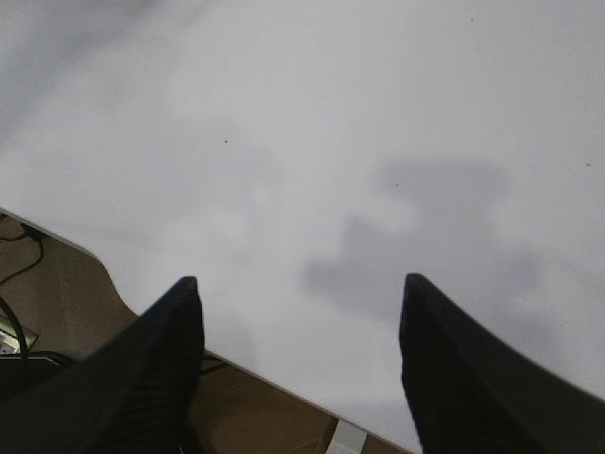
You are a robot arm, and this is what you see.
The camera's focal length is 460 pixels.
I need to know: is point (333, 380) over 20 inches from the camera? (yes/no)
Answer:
No
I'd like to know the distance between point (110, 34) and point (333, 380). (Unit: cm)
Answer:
Around 35.9 centimeters
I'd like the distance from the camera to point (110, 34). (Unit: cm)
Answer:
Around 43.0 centimeters
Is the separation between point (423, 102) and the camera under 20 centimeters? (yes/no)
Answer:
No
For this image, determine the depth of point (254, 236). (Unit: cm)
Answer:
Around 35.3 centimeters
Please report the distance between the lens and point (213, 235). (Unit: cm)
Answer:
Around 35.1 centimeters
